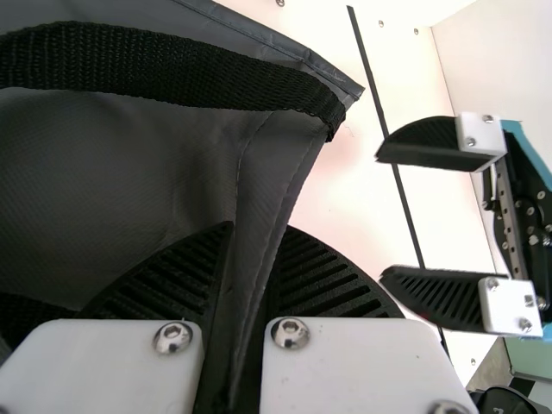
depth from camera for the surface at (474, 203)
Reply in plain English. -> 74.1 cm, roughly.
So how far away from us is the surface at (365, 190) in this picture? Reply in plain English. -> Maybe 50.4 cm.
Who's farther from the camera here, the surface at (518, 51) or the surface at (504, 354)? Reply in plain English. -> Looks like the surface at (504, 354).
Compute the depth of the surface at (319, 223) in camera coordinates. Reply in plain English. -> About 43.4 cm from the camera.
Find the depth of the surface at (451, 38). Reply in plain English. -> The camera is 71.0 cm from the surface at (451, 38).
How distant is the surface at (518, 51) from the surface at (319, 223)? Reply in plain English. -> It's about 54.5 cm.
